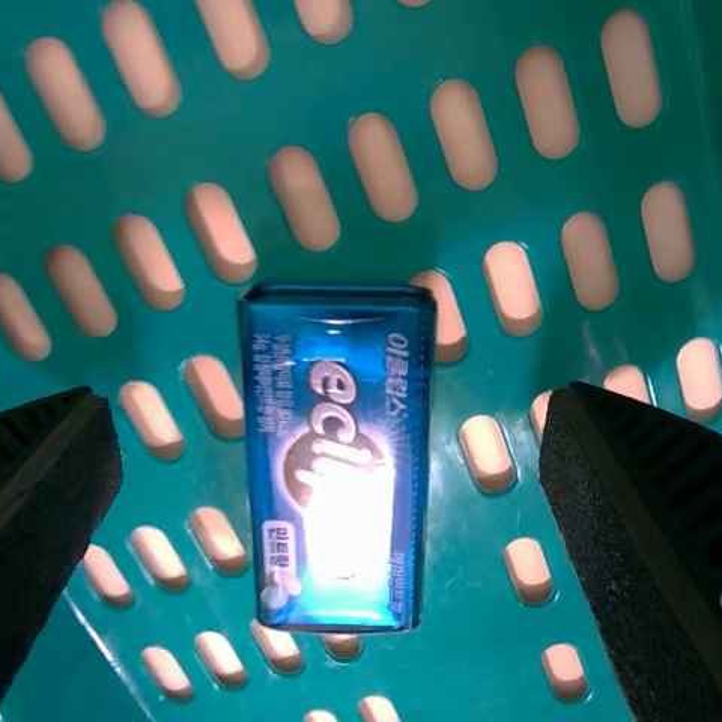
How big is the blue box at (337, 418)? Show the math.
Physical size ≈ 8.0 cm
Opposite edges: (337, 286), (337, 630)
Apparent size = 630 - 286 = 344 px
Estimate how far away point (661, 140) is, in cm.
12.3
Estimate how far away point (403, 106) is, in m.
0.120
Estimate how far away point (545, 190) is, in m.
0.126
